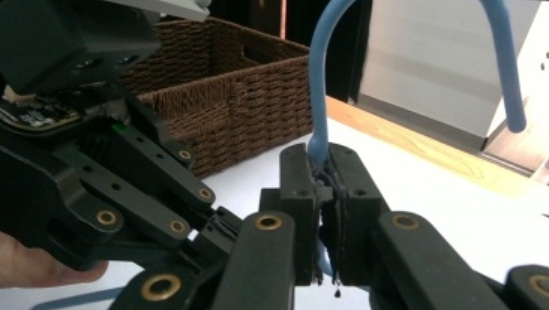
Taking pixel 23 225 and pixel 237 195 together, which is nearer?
pixel 23 225

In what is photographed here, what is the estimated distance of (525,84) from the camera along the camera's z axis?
1.825 meters

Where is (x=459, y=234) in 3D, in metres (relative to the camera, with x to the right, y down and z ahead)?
(0.183, 0.079, 0.314)

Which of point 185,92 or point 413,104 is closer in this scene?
point 185,92

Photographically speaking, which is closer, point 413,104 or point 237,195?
point 237,195

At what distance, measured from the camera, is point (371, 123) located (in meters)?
0.536

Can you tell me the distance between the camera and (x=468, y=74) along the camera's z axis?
4.965 feet

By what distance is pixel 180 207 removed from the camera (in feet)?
0.485

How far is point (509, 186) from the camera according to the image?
40.4 cm

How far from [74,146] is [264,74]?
26.7 centimetres

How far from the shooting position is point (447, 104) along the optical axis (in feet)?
5.368

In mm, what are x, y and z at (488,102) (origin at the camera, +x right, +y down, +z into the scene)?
(1016, -249, 1498)

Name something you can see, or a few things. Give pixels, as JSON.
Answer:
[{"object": "hook", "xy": [318, 72]}]

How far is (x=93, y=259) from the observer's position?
0.112 metres

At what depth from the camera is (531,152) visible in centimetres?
158.5

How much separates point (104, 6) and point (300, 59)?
0.291 m

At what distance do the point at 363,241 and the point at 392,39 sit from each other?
6.086ft

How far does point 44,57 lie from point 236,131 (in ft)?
0.902
